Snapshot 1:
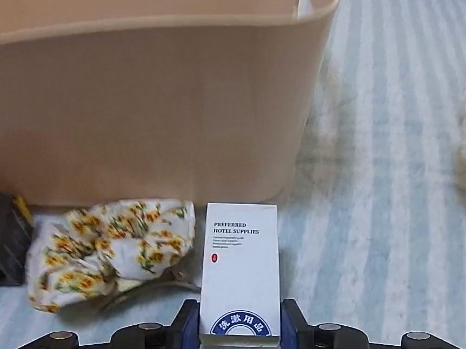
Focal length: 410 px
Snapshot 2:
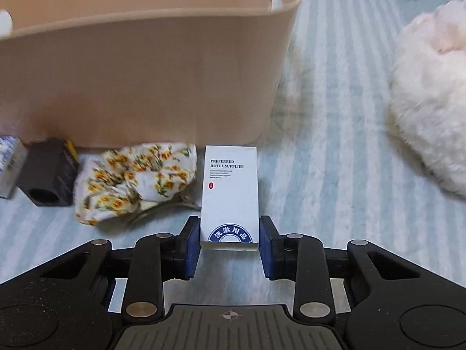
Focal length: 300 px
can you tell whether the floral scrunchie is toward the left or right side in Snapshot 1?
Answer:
left
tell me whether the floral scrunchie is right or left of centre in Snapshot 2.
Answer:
left
